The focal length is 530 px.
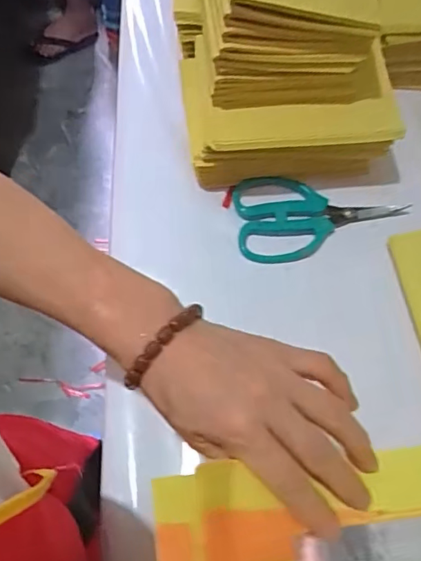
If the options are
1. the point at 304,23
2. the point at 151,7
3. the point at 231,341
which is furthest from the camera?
the point at 151,7

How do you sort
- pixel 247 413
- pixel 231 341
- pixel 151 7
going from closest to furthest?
1. pixel 247 413
2. pixel 231 341
3. pixel 151 7

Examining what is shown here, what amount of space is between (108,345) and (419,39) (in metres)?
0.414

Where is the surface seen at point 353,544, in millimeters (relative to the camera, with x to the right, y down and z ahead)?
(75, 138, 271)

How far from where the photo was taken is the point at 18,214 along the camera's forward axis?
300 mm

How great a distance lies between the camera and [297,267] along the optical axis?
1.511ft

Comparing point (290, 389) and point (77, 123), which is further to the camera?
point (77, 123)

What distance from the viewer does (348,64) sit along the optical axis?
41.3 centimetres

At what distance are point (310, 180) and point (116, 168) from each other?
0.324 m

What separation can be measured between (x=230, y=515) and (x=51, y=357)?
1.169 m

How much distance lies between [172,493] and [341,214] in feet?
0.973

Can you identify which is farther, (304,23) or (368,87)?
(368,87)

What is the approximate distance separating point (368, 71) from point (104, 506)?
38.5 cm

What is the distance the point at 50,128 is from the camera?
1.884 m

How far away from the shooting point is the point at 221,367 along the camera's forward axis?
27.2 cm

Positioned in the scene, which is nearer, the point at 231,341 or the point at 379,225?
the point at 231,341

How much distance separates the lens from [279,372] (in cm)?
27.5

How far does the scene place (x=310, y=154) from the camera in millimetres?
450

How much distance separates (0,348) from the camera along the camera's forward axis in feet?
4.385

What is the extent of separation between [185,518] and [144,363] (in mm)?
86

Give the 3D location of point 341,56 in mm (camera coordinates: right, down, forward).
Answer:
(98, -168, 405)

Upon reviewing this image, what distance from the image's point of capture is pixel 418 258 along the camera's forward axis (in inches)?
17.77

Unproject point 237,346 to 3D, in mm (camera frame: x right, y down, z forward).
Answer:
(15, 36, 283)
